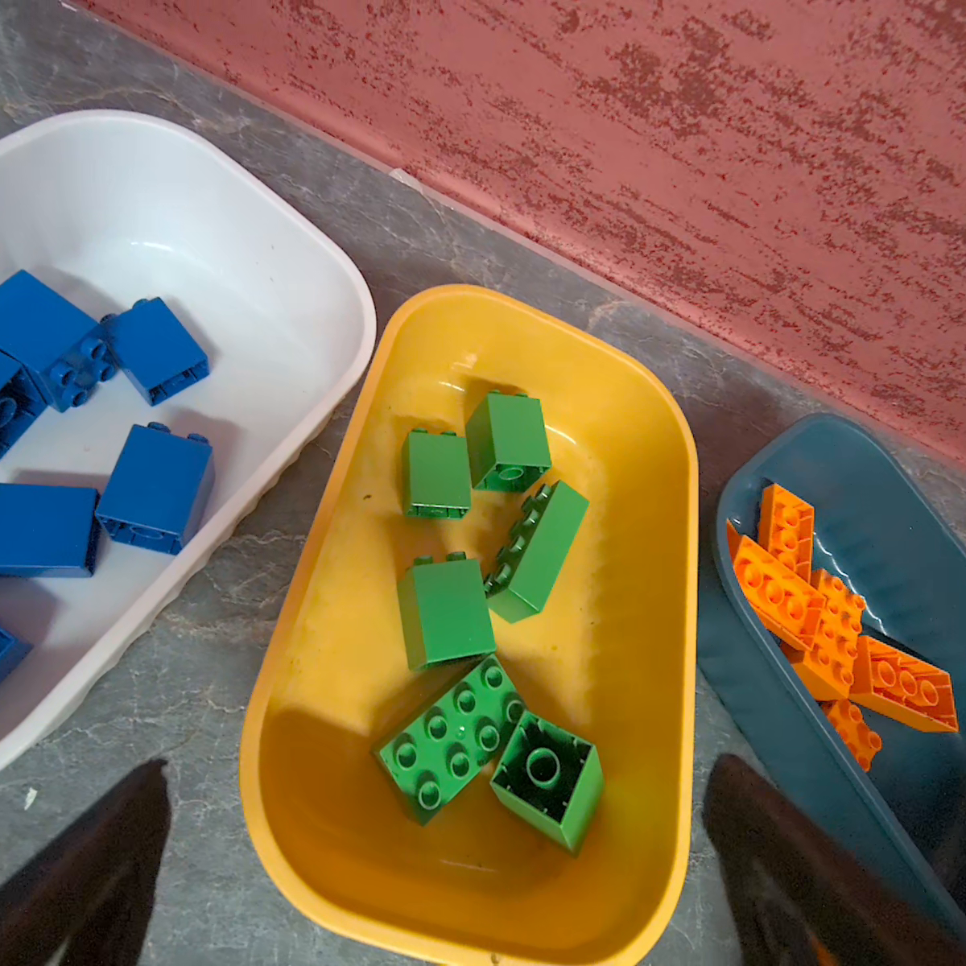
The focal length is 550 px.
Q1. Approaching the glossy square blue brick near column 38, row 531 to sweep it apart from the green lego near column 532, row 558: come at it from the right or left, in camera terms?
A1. Right

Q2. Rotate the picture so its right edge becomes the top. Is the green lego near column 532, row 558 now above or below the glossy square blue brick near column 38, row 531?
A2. Above

